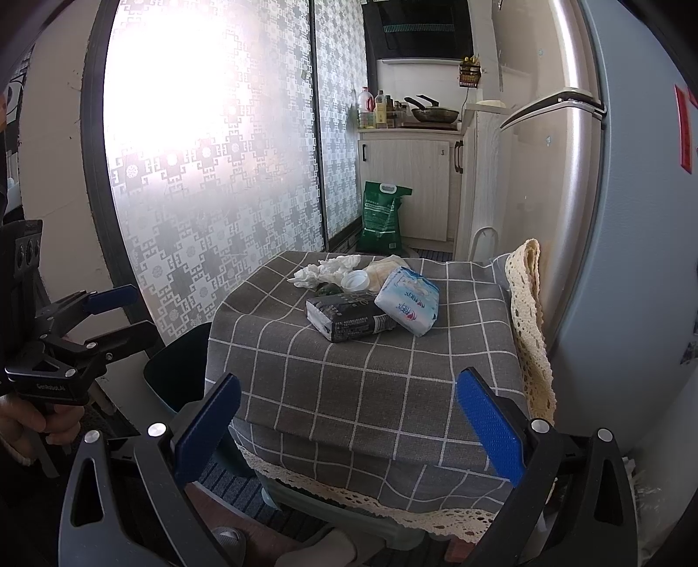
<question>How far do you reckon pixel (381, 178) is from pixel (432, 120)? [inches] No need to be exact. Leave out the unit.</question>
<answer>20</answer>
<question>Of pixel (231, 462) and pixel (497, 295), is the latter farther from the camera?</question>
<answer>No.</answer>
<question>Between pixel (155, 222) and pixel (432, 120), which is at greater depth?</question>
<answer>pixel (432, 120)</answer>
